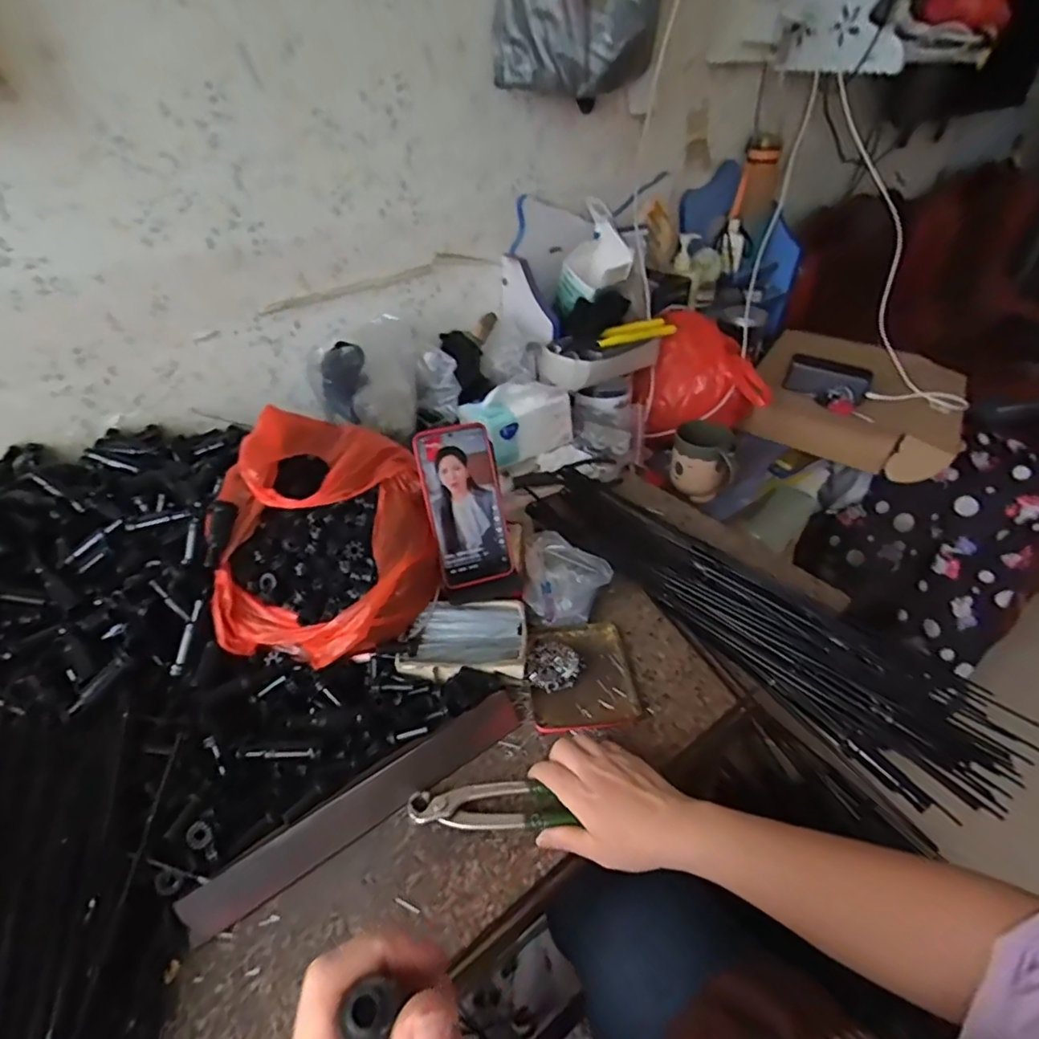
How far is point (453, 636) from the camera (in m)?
0.56
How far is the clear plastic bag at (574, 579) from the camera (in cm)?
64.0
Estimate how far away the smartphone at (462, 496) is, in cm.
58.5
